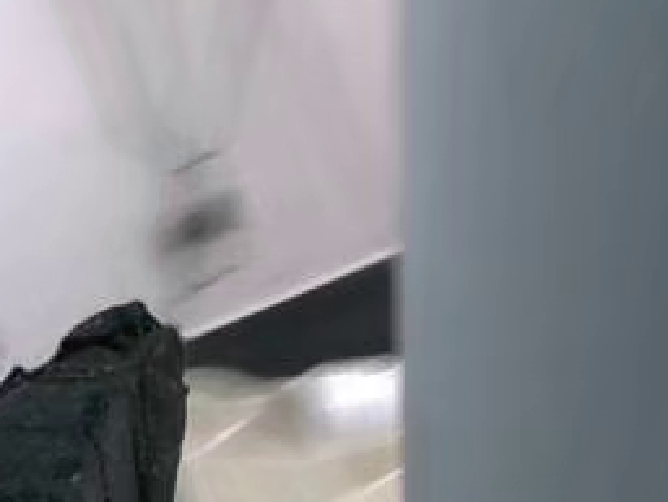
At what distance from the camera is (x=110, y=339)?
0.10 m

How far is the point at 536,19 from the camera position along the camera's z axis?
0.05 m

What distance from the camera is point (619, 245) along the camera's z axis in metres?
0.05

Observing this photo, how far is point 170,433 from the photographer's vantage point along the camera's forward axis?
103mm

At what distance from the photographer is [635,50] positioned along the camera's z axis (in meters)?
0.05

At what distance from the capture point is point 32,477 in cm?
7.5
